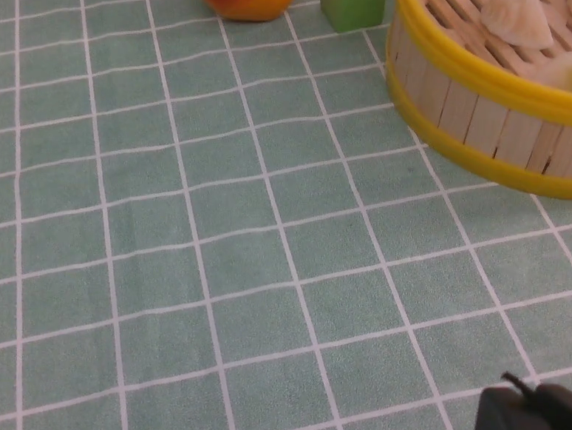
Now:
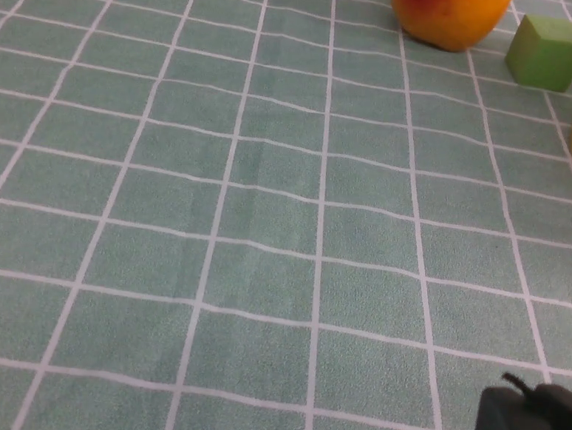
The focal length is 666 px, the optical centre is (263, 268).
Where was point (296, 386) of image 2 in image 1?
[220, 429]
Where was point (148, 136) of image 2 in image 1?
[29, 238]
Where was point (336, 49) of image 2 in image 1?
[165, 64]
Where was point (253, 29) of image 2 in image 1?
[84, 74]
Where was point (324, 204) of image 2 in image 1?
[199, 244]
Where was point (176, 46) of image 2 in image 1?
[21, 126]
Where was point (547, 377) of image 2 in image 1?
[413, 335]
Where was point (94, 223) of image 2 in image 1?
[13, 349]
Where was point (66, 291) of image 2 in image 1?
[13, 423]
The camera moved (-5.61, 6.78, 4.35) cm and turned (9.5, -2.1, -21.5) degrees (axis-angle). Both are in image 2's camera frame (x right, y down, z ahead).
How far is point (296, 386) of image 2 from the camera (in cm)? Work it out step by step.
Match in image 1: (220, 429)
Lens distortion: small
Without the rotation = (220, 429) rotated by (-9.5, 2.1, 21.5) degrees = (162, 524)
Shift in y = 524 − 386 = 138 px
Pixels from centre = 524 − 268 = 256 px
Depth = (focal length × move down − pixels from centre × move ahead) ÷ shift = (666 × 6.78 − 256 × 4.35) ÷ 138 = (4515.48 − 1113.6) ÷ 138 = 3401.88 ÷ 138 = 24.7 cm
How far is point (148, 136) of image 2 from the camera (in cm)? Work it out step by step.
Match in image 1: (29, 238)
Lens distortion: small
Without the rotation = (29, 238) rotated by (-9.5, 2.1, 21.5) degrees = (63, 268)
Shift in y = 268 − 136 = 132 px
Pixels from centre = 268 − 268 = 0 px
Depth = (focal length × move down − pixels from centre × move ahead) ÷ shift = (666 × 6.78 − 0 × 4.35) ÷ 132 = (4515.48 − 0) ÷ 132 = 4515.48 ÷ 132 = 34.2 cm
